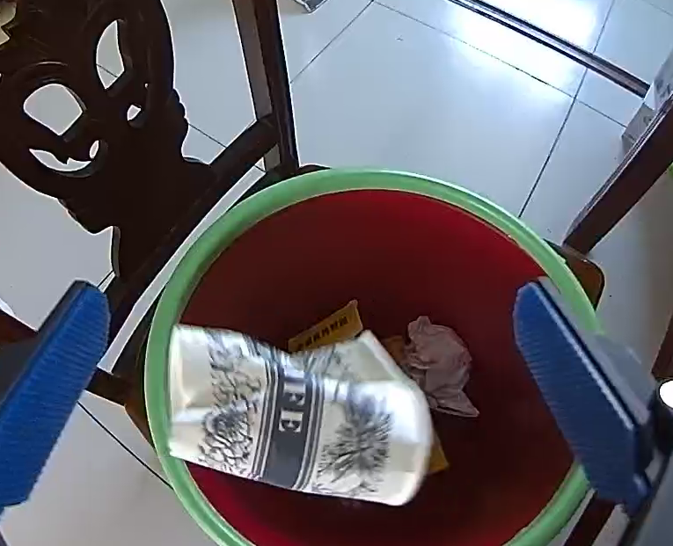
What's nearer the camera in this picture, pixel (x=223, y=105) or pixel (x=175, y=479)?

pixel (x=175, y=479)

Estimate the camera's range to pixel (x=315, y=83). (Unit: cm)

118.5

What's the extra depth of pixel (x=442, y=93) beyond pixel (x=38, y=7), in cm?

92.4

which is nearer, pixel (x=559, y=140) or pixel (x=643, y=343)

pixel (x=643, y=343)

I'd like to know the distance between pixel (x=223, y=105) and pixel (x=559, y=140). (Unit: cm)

78.0

